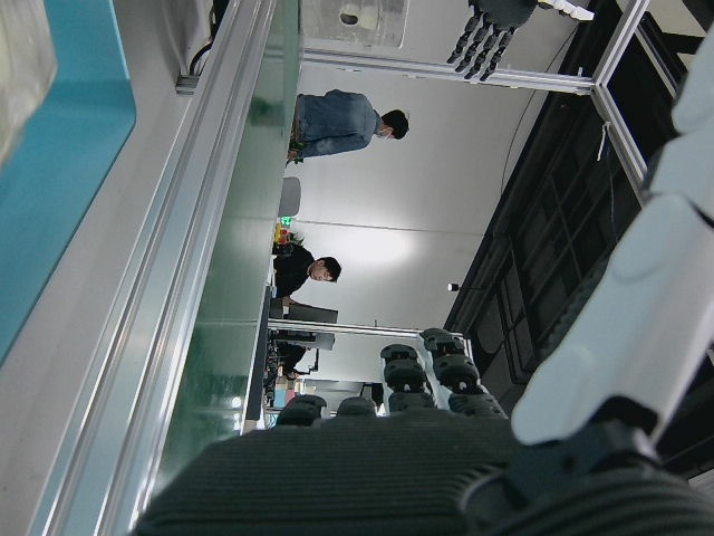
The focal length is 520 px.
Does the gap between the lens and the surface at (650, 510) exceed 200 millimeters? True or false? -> false
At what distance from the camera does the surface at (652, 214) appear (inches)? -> 3.7 inches
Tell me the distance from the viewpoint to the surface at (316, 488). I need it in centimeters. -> 8.8 centimeters
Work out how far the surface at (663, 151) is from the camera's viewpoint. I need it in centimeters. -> 10.0 centimeters
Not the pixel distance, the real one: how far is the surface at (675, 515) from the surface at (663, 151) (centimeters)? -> 6.5 centimeters
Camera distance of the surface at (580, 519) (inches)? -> 3.0 inches
